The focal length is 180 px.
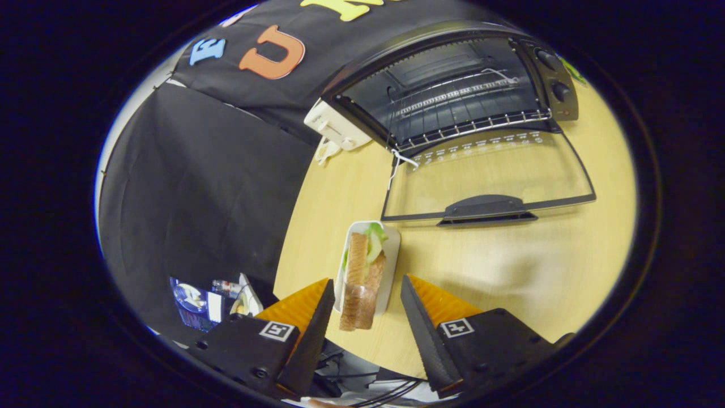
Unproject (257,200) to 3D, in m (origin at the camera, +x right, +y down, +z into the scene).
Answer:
(-0.592, -0.047, 0.851)

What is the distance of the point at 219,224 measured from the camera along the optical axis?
75.5 centimetres

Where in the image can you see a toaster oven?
[452,90]

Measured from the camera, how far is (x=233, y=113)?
602mm

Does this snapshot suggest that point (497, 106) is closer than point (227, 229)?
Yes

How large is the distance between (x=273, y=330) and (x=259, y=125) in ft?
3.29

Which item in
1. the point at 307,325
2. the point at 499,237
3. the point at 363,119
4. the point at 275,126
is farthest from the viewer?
the point at 275,126

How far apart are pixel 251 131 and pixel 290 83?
37.3 centimetres

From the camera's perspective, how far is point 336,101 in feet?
0.65

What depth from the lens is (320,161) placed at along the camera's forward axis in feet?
1.79

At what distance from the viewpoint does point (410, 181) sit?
296mm

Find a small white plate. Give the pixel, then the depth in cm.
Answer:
(392, 249), 23.4 cm

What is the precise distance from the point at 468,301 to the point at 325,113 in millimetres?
427

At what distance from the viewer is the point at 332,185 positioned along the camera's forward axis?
0.46 metres

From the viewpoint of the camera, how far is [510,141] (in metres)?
0.18

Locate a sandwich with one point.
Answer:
(362, 277)

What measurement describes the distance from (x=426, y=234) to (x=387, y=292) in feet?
0.33

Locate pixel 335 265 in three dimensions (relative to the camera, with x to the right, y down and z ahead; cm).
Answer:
(-6.0, 12.1, 31.7)

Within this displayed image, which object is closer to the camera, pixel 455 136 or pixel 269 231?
pixel 455 136

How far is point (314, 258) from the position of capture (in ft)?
1.22

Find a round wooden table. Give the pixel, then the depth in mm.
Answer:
[510, 266], 141 mm
